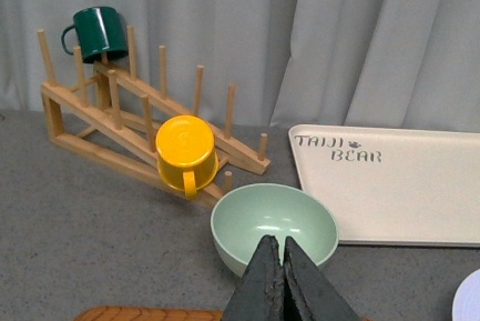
One person says the yellow mug at [185, 152] is left of the dark green mug at [98, 31] in the camera view; another says right. Which word did the correct person use: left or right?
(A) right
(B) left
A

Does nudging the yellow mug at [185, 152] toward the right edge of the picture mean closing in on the dark green mug at [98, 31] sideways?
(A) yes
(B) no
B

